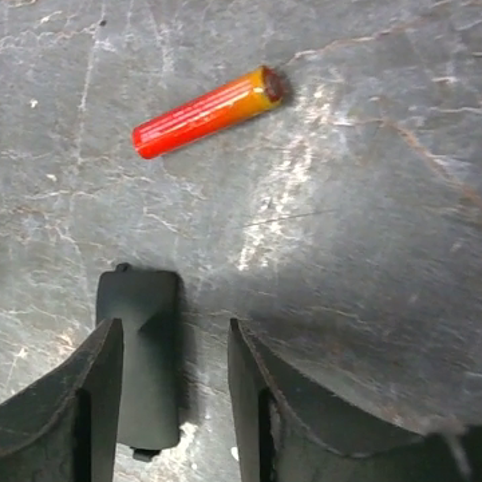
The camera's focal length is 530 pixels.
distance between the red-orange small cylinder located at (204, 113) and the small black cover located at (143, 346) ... 0.07 metres
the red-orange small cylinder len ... 0.04 metres
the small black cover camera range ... 0.16 metres
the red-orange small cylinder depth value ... 0.14 metres
